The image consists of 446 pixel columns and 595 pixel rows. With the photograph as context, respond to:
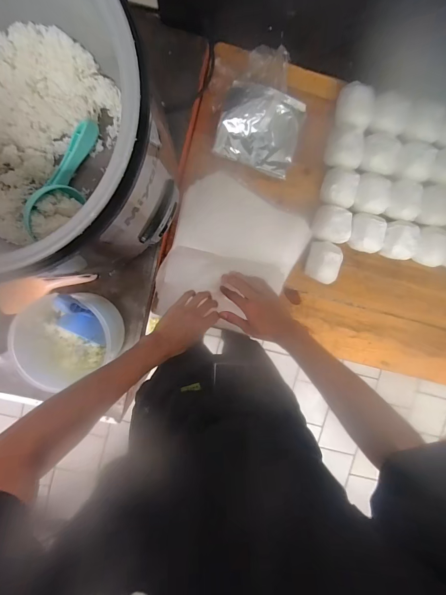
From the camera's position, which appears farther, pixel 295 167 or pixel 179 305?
pixel 295 167

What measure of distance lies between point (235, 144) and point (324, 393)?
0.518m

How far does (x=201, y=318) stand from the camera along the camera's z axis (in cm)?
58.1

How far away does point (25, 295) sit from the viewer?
605 millimetres

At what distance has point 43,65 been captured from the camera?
458 mm

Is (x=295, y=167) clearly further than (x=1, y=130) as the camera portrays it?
Yes

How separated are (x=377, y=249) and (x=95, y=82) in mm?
610

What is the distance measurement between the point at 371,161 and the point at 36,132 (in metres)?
0.627

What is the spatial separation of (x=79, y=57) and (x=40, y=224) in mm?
250

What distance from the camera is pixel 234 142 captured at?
65.2cm

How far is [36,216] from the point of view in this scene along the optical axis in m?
0.450

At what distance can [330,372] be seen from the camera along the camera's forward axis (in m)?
0.498

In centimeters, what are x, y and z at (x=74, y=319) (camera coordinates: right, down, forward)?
(-27.0, 4.1, 56.6)

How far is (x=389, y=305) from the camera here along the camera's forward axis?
0.718 metres

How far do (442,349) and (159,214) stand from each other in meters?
0.711

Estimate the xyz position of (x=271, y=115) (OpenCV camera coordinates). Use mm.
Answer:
(99, -367, 631)

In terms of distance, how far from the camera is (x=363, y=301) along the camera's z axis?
713 mm

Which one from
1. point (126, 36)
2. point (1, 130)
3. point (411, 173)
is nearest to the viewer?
point (126, 36)

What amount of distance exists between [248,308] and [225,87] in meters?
0.446

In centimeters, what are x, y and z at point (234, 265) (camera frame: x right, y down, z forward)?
(2.4, -6.9, 66.3)

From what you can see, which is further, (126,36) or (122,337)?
(122,337)

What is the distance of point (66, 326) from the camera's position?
566 millimetres

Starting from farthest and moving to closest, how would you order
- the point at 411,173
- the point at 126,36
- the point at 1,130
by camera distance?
the point at 411,173 → the point at 1,130 → the point at 126,36
